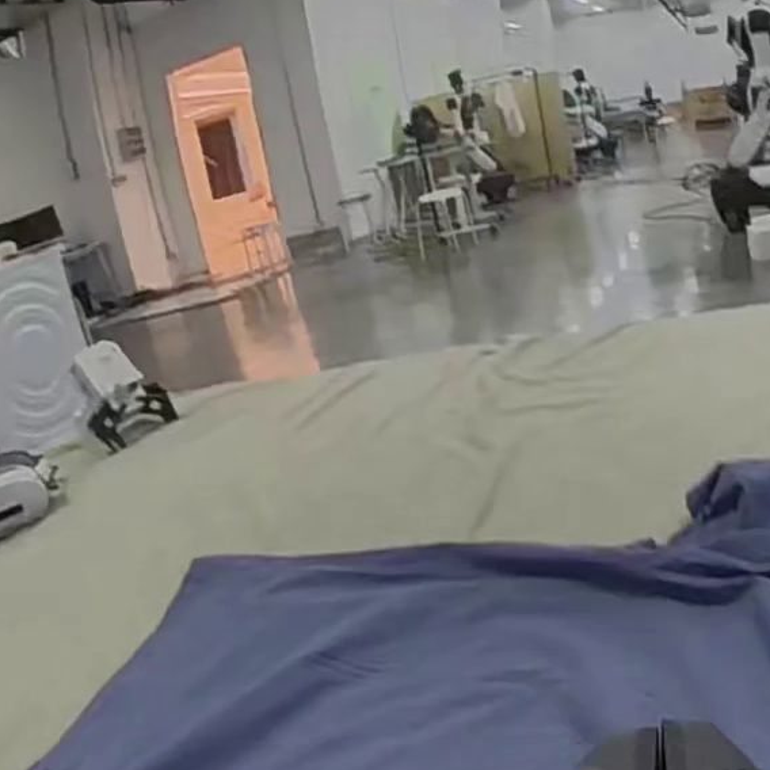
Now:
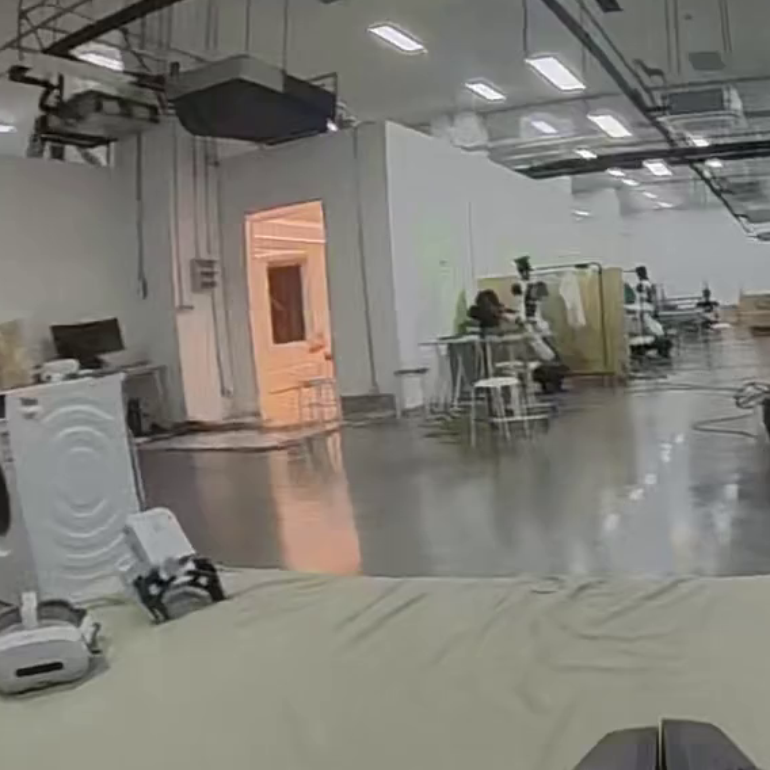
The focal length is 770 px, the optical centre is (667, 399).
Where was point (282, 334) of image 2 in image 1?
[220, 188]
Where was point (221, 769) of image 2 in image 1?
[178, 557]
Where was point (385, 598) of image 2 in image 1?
[332, 385]
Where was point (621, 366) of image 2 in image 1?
[566, 169]
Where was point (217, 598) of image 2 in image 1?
[170, 419]
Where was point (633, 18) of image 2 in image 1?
out of view
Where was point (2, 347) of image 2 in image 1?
out of view
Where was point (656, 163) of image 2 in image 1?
out of view
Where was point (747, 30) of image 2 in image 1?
out of view
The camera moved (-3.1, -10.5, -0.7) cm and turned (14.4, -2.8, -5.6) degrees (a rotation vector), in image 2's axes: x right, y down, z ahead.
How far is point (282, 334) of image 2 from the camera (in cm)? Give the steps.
Same point in image 1: (220, 188)
Lens distortion: too large to triangulate
Estimated depth: about 725.3 cm
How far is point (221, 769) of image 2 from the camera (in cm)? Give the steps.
Same point in image 1: (178, 557)
Lens distortion: too large to triangulate
Estimated depth: about 67.7 cm
